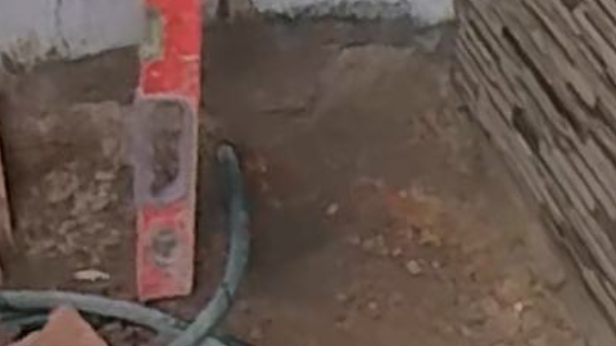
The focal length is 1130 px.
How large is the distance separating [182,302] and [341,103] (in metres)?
0.29

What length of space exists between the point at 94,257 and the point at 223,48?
0.850ft

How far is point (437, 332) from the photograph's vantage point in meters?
1.12

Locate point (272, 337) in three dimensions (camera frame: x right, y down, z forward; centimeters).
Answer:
(-3.5, 16.5, 114.0)

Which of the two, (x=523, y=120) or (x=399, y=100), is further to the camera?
(x=399, y=100)

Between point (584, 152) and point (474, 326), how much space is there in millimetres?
240

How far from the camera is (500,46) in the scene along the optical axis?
115.0 cm

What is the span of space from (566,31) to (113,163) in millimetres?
514

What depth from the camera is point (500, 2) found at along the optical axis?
109.3cm

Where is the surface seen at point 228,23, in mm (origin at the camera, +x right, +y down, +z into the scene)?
(-81, -153, 1154)

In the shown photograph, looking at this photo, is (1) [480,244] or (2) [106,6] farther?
(1) [480,244]

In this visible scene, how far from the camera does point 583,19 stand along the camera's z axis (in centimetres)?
96.0

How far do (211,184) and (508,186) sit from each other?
335 millimetres

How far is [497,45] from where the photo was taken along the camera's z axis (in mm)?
1157

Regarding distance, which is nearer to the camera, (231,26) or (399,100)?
(231,26)

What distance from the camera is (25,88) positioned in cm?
113.9

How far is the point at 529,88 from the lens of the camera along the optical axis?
111.3 cm

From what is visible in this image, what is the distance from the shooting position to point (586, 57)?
37.94 inches

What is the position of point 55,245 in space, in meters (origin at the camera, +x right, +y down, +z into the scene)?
(-0.264, 0.076, 1.186)

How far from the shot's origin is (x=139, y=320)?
3.706 feet

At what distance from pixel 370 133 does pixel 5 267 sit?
1.401 ft
